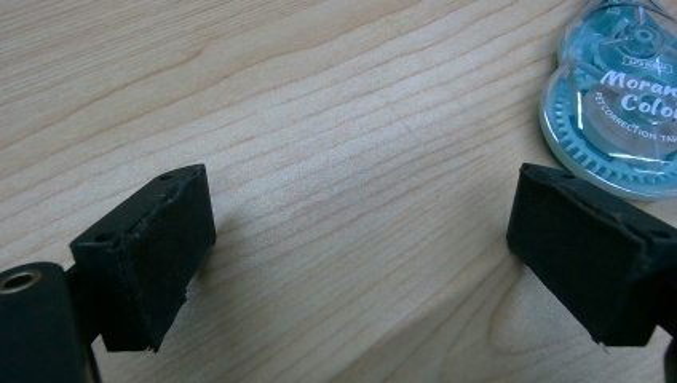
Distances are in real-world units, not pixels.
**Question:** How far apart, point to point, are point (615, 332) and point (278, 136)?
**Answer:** 9.6 cm.

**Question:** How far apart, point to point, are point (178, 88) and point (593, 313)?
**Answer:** 13.1 cm.

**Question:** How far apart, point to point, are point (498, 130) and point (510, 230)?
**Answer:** 3.6 cm.

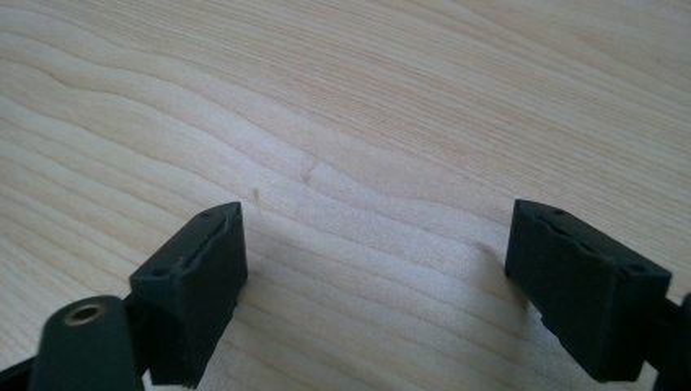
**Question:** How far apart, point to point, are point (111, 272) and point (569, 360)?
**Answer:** 13.0 cm.

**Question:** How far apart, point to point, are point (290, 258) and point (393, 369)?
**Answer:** 4.2 cm.

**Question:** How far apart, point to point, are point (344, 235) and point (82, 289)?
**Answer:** 7.7 cm.

